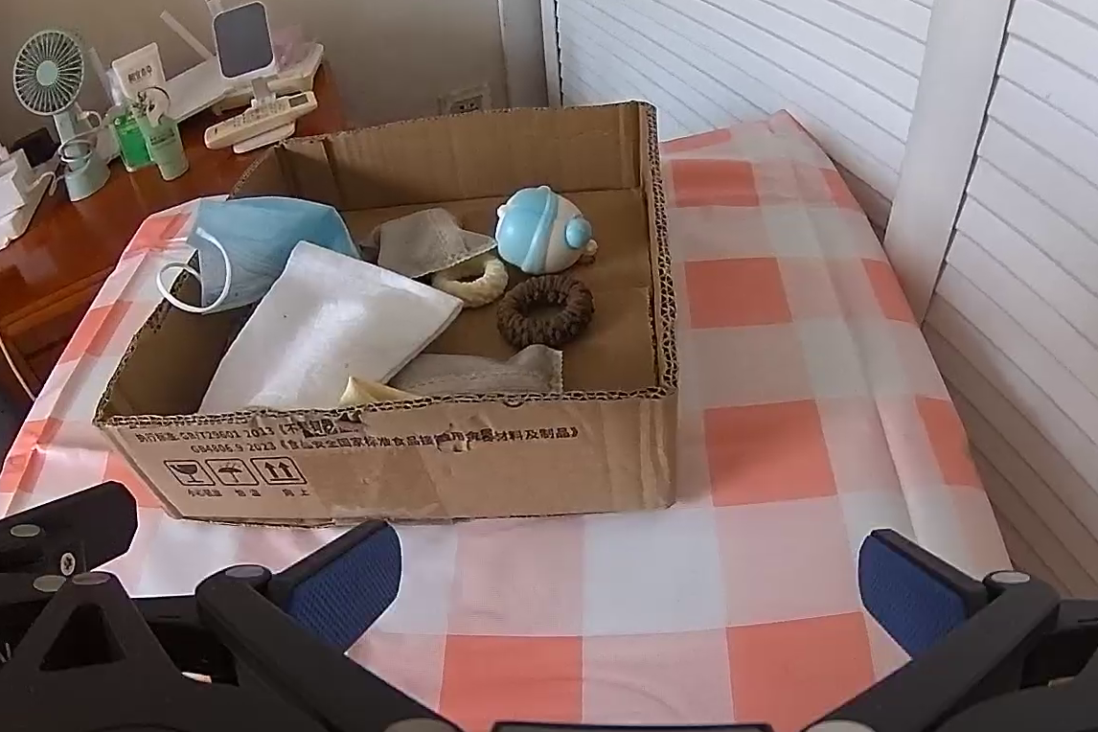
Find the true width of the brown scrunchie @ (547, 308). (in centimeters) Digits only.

4.8

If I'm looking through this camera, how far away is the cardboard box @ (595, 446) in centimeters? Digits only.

26.7

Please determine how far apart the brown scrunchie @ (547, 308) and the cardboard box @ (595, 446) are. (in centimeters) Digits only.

12.2

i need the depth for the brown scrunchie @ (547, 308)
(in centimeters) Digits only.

36.8

